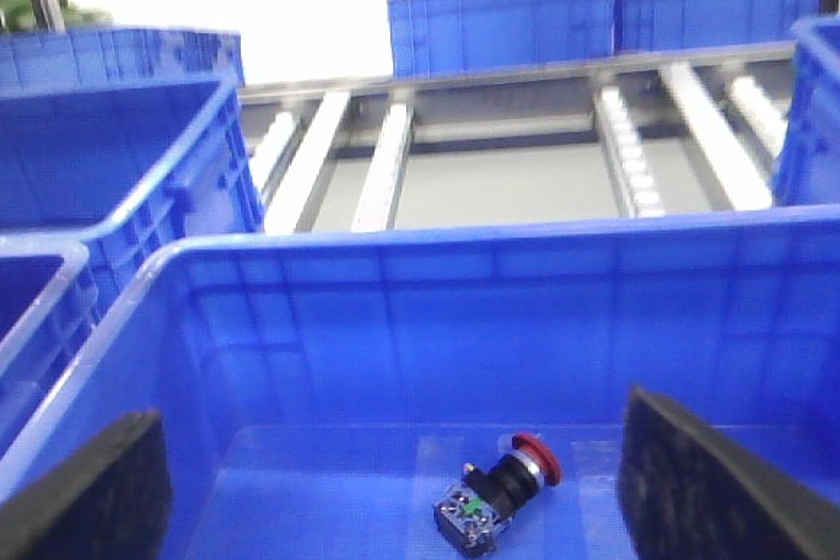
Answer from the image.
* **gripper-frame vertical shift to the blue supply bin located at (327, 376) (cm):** 18 down
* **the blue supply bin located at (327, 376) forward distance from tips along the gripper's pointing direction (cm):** 34
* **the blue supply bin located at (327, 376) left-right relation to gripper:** left
